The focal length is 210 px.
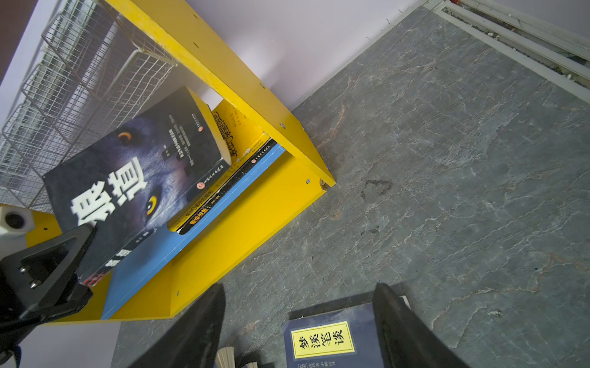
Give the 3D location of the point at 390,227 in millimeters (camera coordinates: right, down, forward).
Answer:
(130, 67, 291)

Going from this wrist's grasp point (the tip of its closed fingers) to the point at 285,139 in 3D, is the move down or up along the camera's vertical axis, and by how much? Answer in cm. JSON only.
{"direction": "up", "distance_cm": 9.6}

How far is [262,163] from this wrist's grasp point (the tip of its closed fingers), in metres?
0.207

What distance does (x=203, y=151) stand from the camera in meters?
0.244

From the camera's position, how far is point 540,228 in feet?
0.681

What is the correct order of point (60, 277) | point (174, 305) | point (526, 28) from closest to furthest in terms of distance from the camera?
point (60, 277) → point (526, 28) → point (174, 305)

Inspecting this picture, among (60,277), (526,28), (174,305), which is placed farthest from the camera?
(174,305)

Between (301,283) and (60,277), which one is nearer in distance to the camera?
(60,277)

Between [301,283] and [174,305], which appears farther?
[174,305]

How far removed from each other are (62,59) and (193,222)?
37.1cm

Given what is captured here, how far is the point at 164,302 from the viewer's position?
50.2cm

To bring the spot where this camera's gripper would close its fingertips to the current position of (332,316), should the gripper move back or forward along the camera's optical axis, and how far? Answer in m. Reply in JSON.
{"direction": "forward", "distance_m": 0.181}

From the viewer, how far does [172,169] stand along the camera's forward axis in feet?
0.811

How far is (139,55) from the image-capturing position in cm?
27.3

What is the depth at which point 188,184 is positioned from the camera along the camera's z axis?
0.237 m

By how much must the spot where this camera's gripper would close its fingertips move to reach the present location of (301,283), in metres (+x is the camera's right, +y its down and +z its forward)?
(0.007, 0.112, 0.243)

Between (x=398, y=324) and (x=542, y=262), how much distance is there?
24.2 centimetres

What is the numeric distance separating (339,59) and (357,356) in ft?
1.756

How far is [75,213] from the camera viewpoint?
0.250m

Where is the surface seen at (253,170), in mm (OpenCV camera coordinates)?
(-61, -9, 288)

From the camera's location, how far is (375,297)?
0.089 metres

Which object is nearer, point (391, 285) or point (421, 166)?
point (391, 285)

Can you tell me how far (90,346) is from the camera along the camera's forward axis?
609 millimetres

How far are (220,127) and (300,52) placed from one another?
0.279m

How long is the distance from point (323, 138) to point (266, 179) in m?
0.153

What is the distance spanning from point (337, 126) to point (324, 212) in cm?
16.8

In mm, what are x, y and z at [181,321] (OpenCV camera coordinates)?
(-41, 47, 72)
